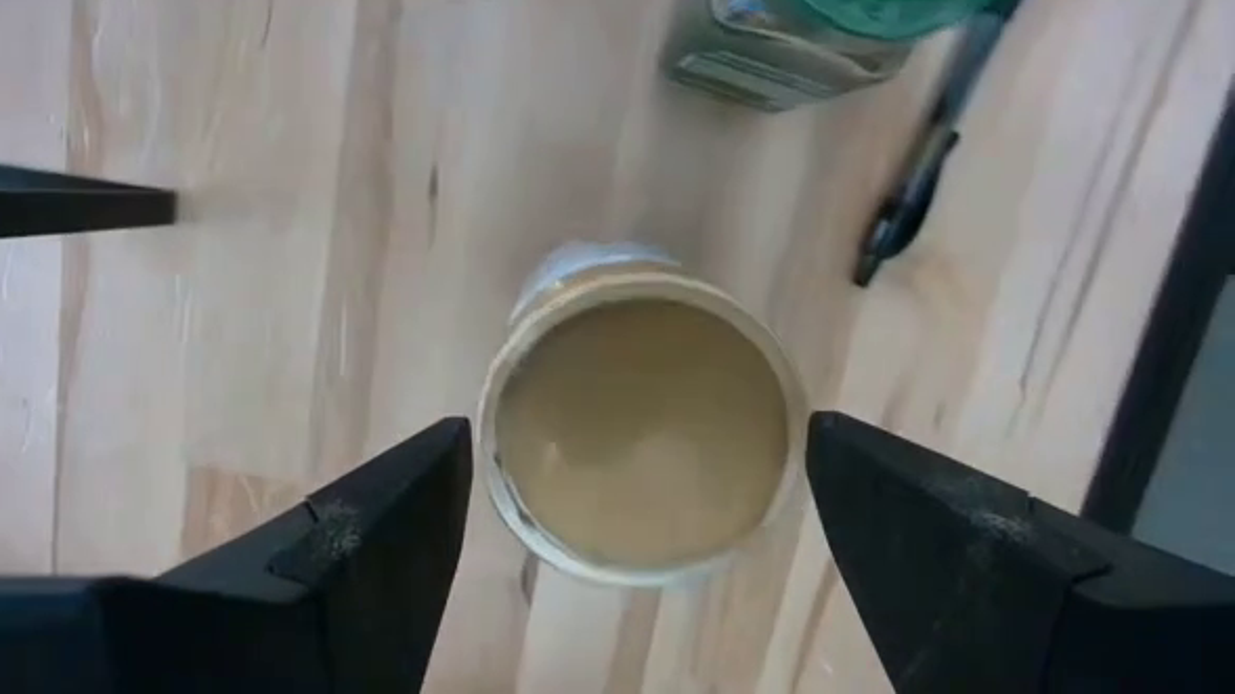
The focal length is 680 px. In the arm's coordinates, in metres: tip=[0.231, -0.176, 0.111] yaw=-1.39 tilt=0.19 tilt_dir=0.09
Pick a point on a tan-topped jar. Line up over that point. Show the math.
Tan-topped jar: at (640, 435)
Spot straight below the gripper: (622, 412)
Offset right in the image ~ 0.004 m
Offset up in the image ~ -0.005 m
Image right, in the arm's axes = (cos(yaw), sin(yaw)) = (cos(-1.39), sin(-1.39)) = (0.180, -0.984)
Image up, in the arm's axes = (-sin(yaw), cos(yaw)) = (0.984, 0.180)
Move = offset right * image right + offset up * image up = 0.004 * (0.180, -0.984) + (-0.005) * (0.984, 0.180) = (-0.004, -0.005) m
Target = tip + move = (0.231, -0.176) + (-0.004, -0.005) = (0.227, -0.181) m
Distance to move = sqrt((-0.004)**2 + (-0.005)**2) = 0.006 m
Lined up already (within 0.02 m)? 0.006 < 0.02, so yes
